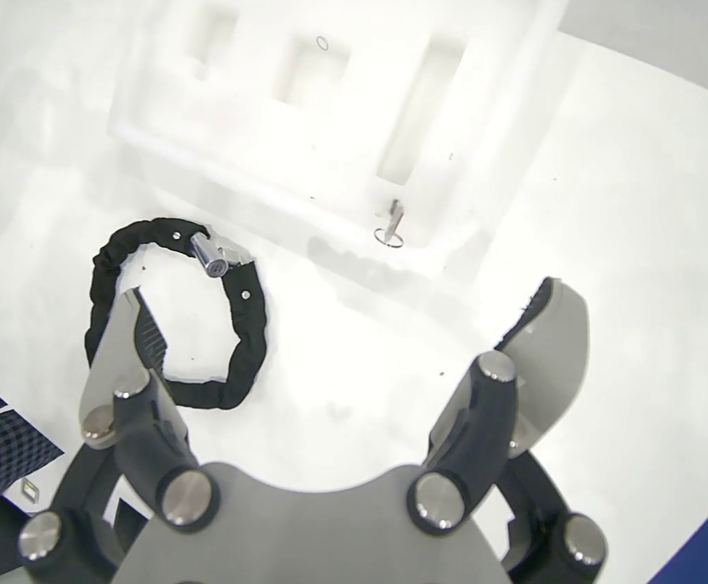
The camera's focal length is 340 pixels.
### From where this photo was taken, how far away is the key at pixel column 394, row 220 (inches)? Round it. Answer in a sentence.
Along the camera's viewing axis, the key at pixel column 394, row 220 is 9in out.

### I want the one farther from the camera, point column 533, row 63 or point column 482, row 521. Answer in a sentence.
For point column 533, row 63 versus point column 482, row 521, the deeper object is point column 482, row 521.

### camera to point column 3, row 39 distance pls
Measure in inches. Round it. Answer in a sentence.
In camera coordinates, point column 3, row 39 has a depth of 12in.

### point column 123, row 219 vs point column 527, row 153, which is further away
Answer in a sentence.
Between point column 123, row 219 and point column 527, row 153, the more distant from the lens is point column 123, row 219.

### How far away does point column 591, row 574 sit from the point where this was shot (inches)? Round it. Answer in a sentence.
Looking through the camera, point column 591, row 574 is about 3in away.

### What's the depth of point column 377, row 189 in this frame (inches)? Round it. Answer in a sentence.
In this image, the depth of point column 377, row 189 is roughly 9in.

